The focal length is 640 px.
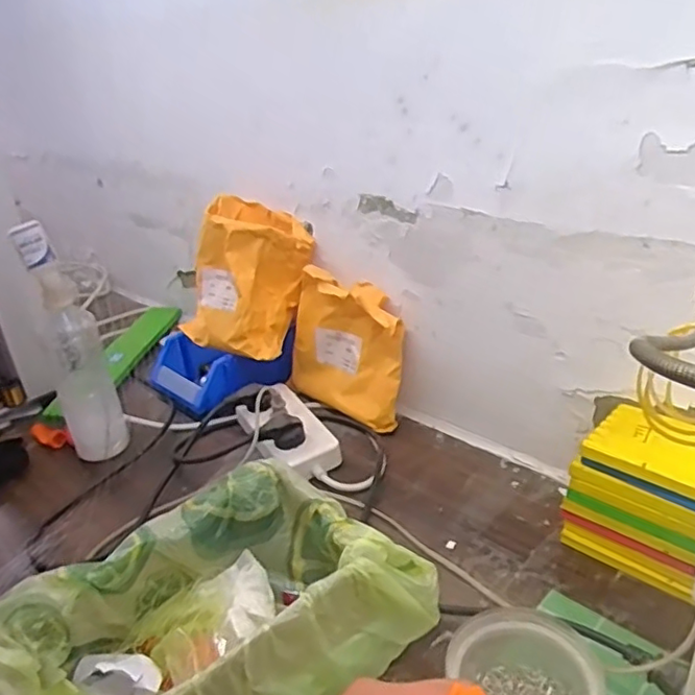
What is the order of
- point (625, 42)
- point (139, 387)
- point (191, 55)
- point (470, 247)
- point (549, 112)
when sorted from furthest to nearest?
1. point (191, 55)
2. point (139, 387)
3. point (470, 247)
4. point (549, 112)
5. point (625, 42)

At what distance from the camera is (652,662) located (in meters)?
0.41

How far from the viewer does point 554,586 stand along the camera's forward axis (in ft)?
1.75

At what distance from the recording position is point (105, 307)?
120.1cm

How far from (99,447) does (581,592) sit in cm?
53.3

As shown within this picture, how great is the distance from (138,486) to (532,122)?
1.716ft

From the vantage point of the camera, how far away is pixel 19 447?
0.74 meters

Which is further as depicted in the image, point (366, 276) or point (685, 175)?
point (366, 276)

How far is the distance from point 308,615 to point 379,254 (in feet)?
1.33

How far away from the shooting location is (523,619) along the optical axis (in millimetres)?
444

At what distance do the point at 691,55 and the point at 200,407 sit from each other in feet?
2.03

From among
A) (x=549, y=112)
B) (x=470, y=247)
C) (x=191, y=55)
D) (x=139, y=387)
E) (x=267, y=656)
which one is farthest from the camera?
(x=191, y=55)

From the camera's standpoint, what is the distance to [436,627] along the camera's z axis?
0.48 meters

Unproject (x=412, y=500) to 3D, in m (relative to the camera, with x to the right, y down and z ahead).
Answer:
(0.066, 0.154, 0.642)

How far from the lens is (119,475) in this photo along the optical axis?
2.260 ft

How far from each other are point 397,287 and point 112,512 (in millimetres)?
380

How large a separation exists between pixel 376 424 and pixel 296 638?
1.135ft

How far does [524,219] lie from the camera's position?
56.7 centimetres

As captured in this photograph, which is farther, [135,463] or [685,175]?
[135,463]

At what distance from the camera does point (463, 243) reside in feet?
2.02

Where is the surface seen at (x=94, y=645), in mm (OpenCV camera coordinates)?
(-182, 214, 457)

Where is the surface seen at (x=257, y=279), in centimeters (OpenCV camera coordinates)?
(-11.0, -8.3, 77.5)

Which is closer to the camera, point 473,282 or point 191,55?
point 473,282
